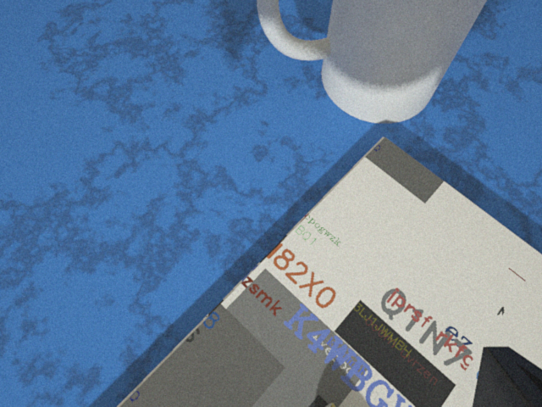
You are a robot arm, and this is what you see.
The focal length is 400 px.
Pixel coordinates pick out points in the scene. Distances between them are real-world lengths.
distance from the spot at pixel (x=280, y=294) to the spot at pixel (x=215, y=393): 4.6 cm
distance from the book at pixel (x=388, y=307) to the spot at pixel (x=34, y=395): 15.0 cm
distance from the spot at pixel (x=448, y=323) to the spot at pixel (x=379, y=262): 3.8 cm
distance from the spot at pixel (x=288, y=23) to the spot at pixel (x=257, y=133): 8.4 cm
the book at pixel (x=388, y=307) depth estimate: 16.9 cm
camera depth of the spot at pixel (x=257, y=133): 21.9 cm
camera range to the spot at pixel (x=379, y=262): 17.7 cm
